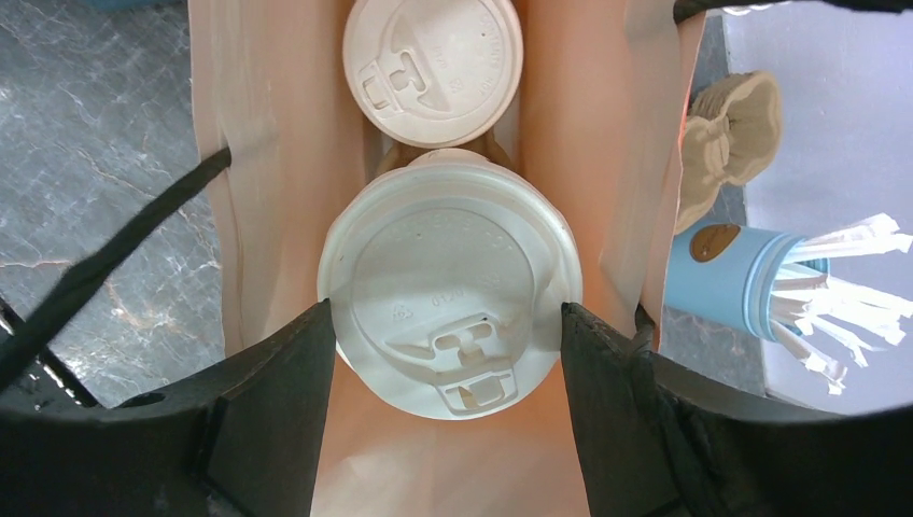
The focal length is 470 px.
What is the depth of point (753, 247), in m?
0.433
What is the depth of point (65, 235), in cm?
28.8
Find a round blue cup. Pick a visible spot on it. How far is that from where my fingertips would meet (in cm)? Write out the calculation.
Where the fingertips would meet: at (449, 312), depth ≈ 15.0 cm
Round blue cup: at (727, 257), depth ≈ 44.5 cm
Forward = object depth - fingertip depth = 44.5 - 15.0 = 29.5 cm
Right of the fingertips ≈ 26.4 cm
Down from the fingertips ≈ -1.9 cm
Straight-line distance = √(forward² + right² + down²) = √(29.5² + 26.4² + (-1.9)²) = 39.6 cm
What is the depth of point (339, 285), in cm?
14.4
